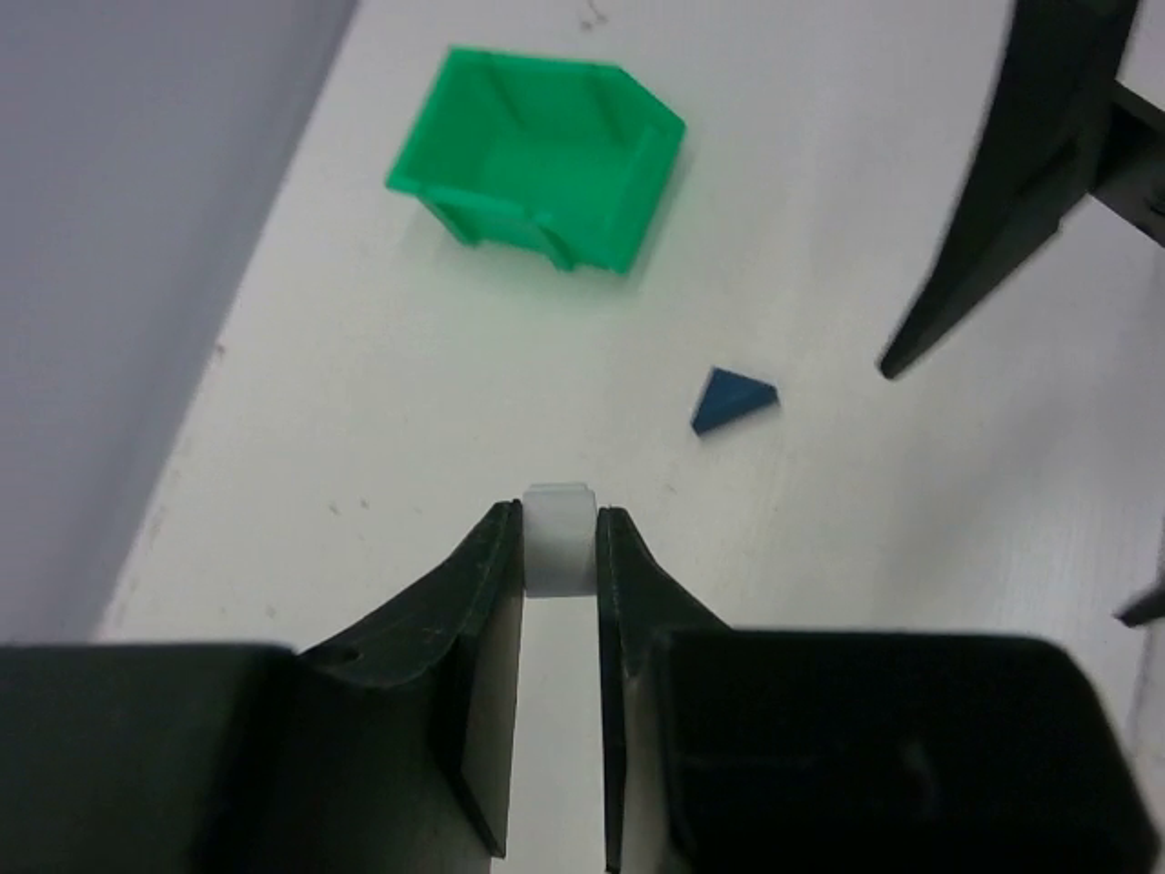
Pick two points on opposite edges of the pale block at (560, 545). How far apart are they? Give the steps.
Actual span ≈ 2.4 cm
Edge pixels: (558, 485), (562, 596)
Span in pixels = √((562 − 558)² + (596 − 485)²) = 111 px
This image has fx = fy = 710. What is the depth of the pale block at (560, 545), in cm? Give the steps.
Distance from the camera = focal length × actual span / span in pixels = 710 × 2.4 / 111 = 15.4 cm
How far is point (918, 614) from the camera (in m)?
0.40
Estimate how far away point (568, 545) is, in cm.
14.7
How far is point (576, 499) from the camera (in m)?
0.15
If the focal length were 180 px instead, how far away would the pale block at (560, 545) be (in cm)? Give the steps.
Distance from the camera = focal length × actual span / span in pixels = 180 × 2.4 / 111 = 3.9 cm
